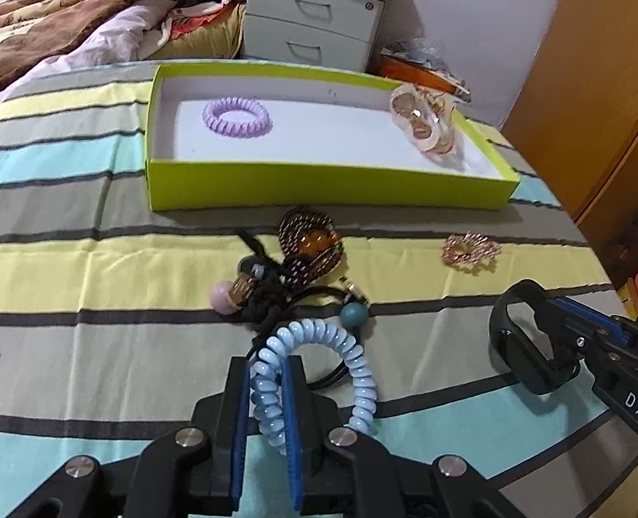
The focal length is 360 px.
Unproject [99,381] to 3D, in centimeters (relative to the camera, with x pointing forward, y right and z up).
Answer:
(11.9, -8.8, -5.0)

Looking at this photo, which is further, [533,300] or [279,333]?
[533,300]

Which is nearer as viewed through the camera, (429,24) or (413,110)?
(413,110)

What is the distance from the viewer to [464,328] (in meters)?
0.189

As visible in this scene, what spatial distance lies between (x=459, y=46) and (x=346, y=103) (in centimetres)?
122.5

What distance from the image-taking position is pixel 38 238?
15.1 centimetres

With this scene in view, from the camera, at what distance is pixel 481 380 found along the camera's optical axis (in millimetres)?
170

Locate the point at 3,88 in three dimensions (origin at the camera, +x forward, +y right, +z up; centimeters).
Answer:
(33.6, -46.1, 27.4)

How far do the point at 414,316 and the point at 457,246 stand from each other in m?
0.070

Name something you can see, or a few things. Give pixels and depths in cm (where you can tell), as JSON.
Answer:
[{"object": "purple spiral hair tie", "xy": [237, 114]}, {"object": "light blue spiral hair tie", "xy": [358, 364]}, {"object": "grey nightstand", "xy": [316, 14], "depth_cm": 84.2}, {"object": "green box", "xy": [328, 180], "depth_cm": 20.1}]

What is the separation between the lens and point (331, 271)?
0.617ft

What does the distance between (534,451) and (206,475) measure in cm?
17.6

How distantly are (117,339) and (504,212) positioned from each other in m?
0.302

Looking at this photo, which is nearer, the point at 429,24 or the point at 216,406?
the point at 216,406

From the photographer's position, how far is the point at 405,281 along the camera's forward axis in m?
0.199

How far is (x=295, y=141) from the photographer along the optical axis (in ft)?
0.846

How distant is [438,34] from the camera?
1.158 metres

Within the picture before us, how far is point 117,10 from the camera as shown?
0.543m
